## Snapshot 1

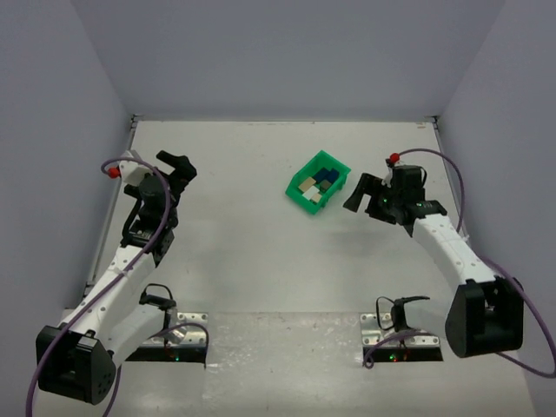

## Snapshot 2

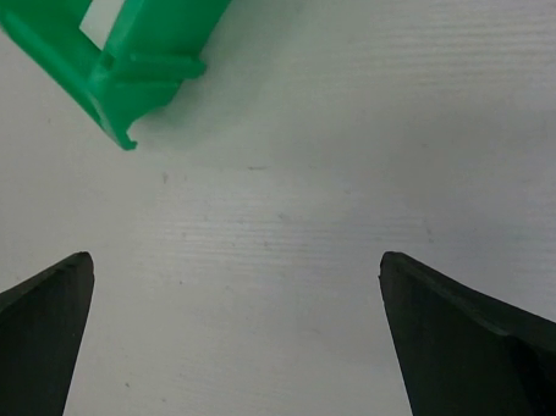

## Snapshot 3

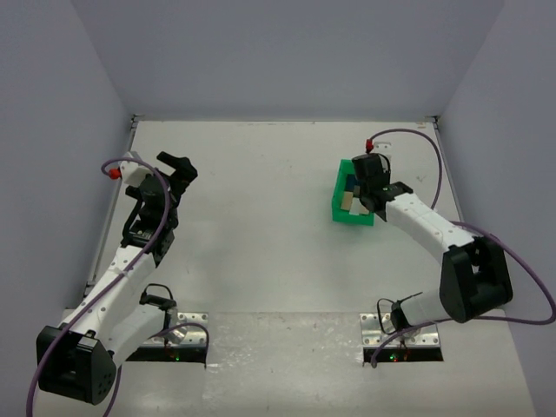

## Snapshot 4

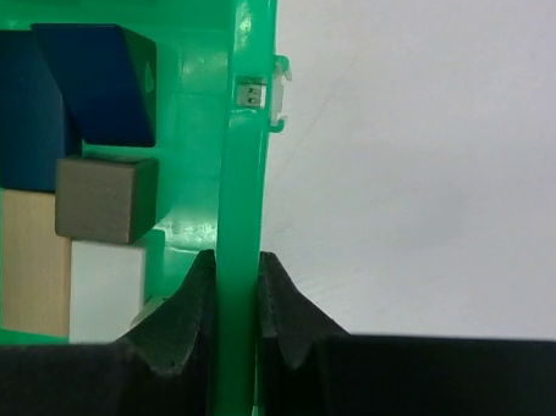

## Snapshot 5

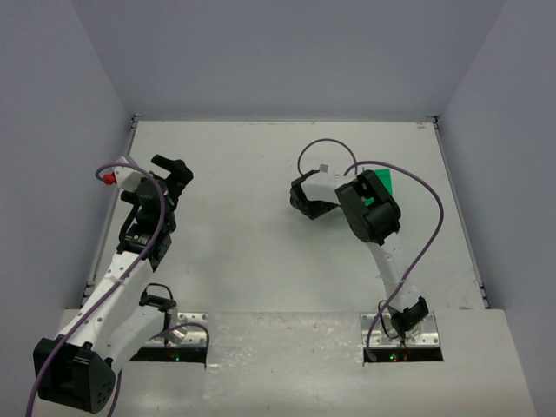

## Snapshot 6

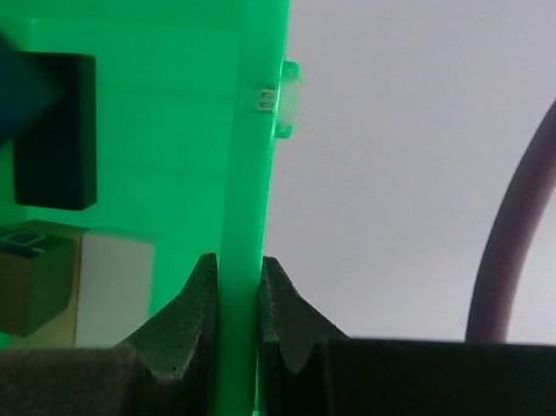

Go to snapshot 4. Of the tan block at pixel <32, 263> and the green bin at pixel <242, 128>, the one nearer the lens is the green bin.
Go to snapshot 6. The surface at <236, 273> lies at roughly 112 mm from the camera.
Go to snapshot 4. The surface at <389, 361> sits 35 mm from the camera.
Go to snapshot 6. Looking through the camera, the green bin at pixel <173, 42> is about 172 mm away.
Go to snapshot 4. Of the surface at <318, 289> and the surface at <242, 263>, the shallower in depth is the surface at <242, 263>.
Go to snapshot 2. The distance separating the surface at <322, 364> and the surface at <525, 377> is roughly 212 mm.
